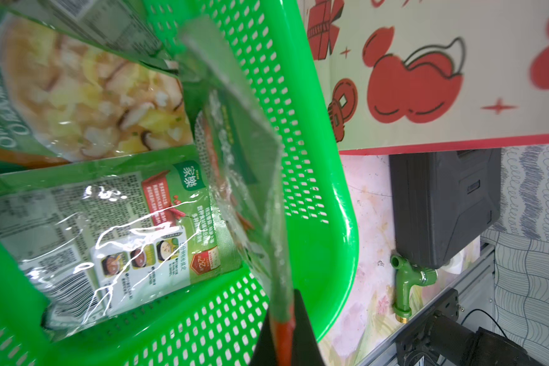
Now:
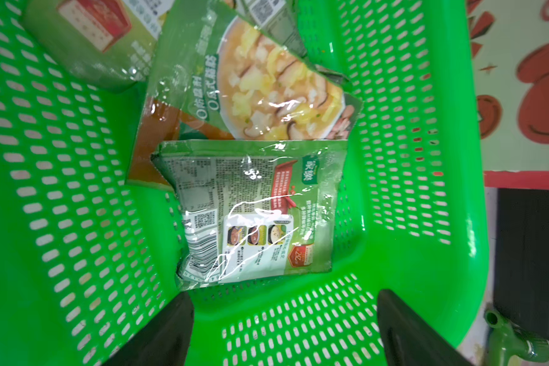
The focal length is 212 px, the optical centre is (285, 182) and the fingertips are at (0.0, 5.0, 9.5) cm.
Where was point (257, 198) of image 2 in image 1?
[132, 218]
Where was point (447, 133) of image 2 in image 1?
[305, 124]
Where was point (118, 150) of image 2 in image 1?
out of view
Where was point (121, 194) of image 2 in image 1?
out of view
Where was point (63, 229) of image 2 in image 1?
out of view
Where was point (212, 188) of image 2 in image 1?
[59, 223]
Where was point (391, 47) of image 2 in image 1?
[246, 37]
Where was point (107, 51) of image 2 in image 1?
out of view
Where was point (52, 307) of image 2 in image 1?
out of view
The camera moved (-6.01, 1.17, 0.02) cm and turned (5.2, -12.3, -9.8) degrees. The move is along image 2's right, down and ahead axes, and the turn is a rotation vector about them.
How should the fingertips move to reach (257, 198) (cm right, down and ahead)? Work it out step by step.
Match in image 1: (132, 218)
Lens distortion: small
With the camera's turn undone = (132, 218) rotated by (-5.2, 12.3, 9.8) degrees = (186, 212)
Disparity in x = 186 − 257 = -71 px
Pixels from centre = 186 − 285 = -99 px
Depth = (focal length × move right − pixels from centre × move ahead) ÷ disparity = (212 × (-6.01) − (-99) × 0.02) ÷ (-71) = (-1274.12 − (-1.98)) ÷ (-71) = -1272.14 ÷ (-71) = 17.9 cm
Right of the camera ≈ -2.3 cm
Down from the camera ≈ 1.2 cm
From the fingertips = (right, down, depth) − fingertips = (-2.3, 1.2, 17.9) − (0.0, 5.0, 9.5) = (-2.3, -3.8, 8.4) cm
Between the fingers? no
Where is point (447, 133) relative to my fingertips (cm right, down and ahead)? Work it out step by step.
Match in image 1: (305, 124)
Lens distortion: small
With the camera's turn undone = (305, 124) rotated by (-5.2, 12.3, 9.8) degrees = (360, 150)
Disparity in x = 360 − 447 = -87 px
Pixels from centre = 360 − 285 = 75 px
Depth = (focal length × move right − pixels from centre × move ahead) ÷ disparity = (212 × (-6.01) − 75 × 0.02) ÷ (-87) = (-1274.12 − 1.5) ÷ (-87) = -1275.62 ÷ (-87) = 14.7 cm
Right of the camera ≈ 11.3 cm
Down from the camera ≈ -3.2 cm
From the fingertips = (right, down, depth) − fingertips = (11.3, -3.2, 14.7) − (0.0, 5.0, 9.5) = (11.3, -8.2, 5.2) cm
Between the fingers? no
